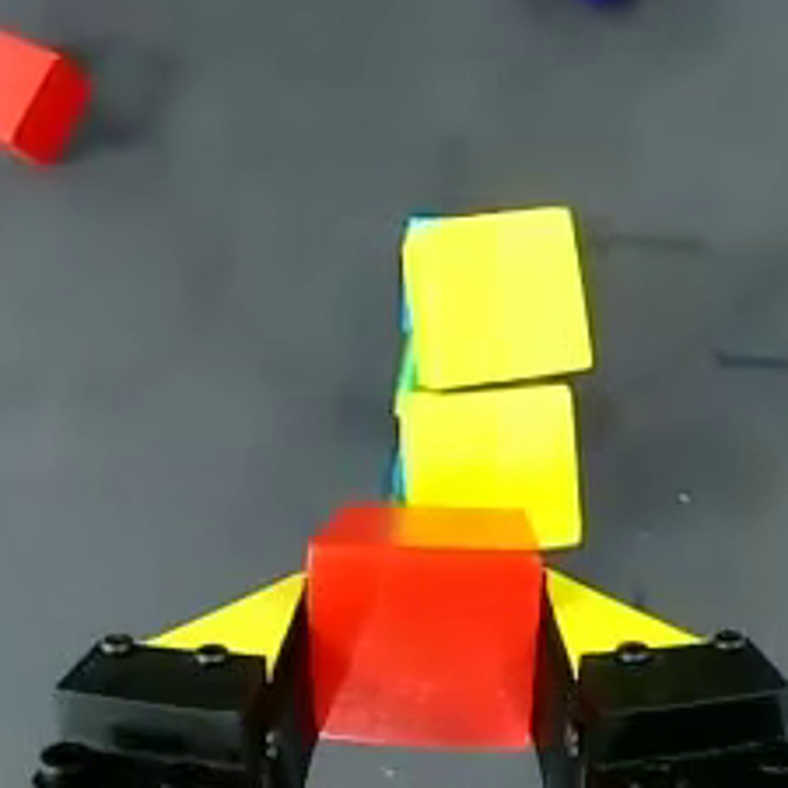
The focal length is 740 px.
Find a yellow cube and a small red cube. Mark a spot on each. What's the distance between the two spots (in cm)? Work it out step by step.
Yellow cube: at (492, 285), depth ≈ 13.1 cm
Small red cube: at (19, 92), depth ≈ 18.0 cm
Difference across the image ≈ 14.3 cm
Depth difference = 18.0 − 13.1 = 4.9 cm
Straight-line distance = √(difference across the image² + depth difference²) = √(14.3² + 4.9²) = 15.1 cm
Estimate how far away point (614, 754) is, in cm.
6.4
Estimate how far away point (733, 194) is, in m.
0.23
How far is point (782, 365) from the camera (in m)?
0.23
